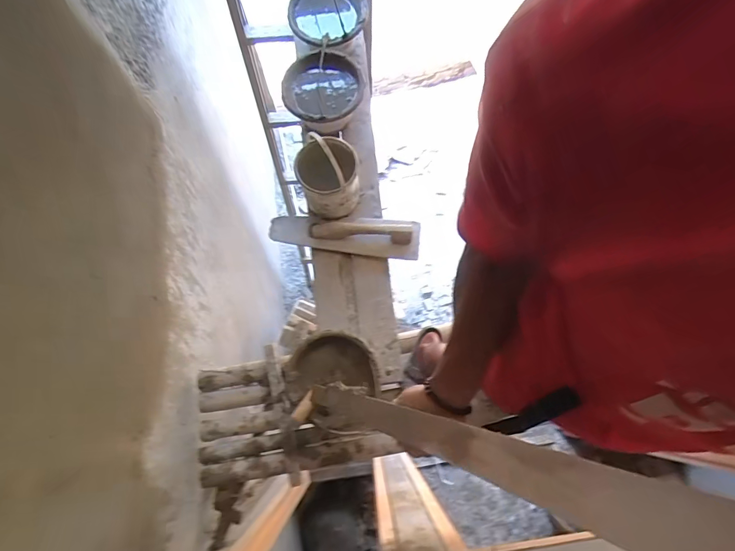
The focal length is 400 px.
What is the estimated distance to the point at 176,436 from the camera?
1256 mm

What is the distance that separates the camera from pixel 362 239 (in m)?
1.268

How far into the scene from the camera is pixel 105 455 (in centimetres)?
88.0

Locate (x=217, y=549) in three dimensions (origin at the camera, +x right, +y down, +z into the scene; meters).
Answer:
(-0.479, 0.875, 1.290)

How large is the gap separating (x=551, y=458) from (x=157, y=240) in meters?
1.331

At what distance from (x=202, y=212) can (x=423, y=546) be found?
1.438 m

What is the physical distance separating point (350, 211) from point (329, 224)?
80mm

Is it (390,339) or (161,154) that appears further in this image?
(161,154)

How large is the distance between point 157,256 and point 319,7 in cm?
109.1

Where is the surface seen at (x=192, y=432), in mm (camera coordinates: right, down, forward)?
(-570, 514, 1317)

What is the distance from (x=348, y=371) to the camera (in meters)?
1.138

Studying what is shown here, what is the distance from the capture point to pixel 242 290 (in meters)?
2.075

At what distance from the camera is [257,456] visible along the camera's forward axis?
4.227 ft

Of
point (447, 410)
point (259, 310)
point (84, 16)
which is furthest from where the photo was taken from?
point (259, 310)

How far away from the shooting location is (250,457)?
129.6cm

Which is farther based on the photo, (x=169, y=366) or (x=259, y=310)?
(x=259, y=310)

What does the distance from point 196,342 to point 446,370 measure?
122.3 centimetres

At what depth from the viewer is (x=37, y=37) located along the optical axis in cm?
92.8

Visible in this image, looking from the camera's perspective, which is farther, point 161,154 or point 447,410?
point 161,154

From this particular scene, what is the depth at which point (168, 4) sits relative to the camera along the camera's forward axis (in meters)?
1.789

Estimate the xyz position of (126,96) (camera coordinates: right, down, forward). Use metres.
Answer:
(-0.769, -0.572, 1.287)

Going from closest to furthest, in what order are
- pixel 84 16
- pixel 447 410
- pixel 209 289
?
pixel 447 410 → pixel 84 16 → pixel 209 289

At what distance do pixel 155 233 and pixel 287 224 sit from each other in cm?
42.9
